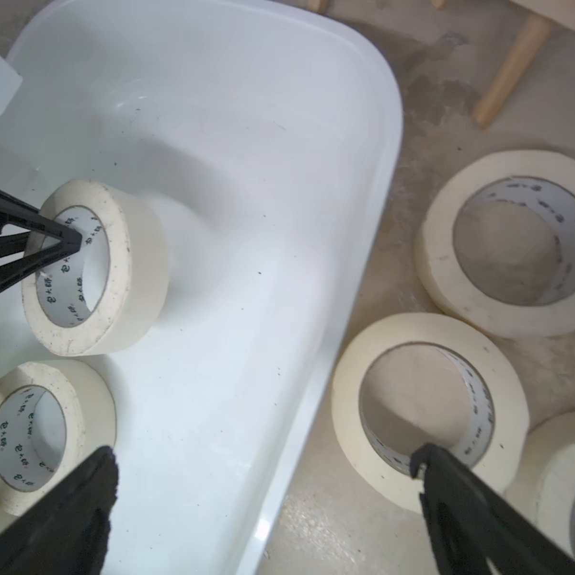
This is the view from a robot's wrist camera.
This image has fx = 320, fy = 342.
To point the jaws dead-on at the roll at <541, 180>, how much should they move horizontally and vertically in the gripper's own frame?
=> Right 0.178m, up 0.050m.
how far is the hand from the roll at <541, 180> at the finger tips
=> Roughly 0.243m.
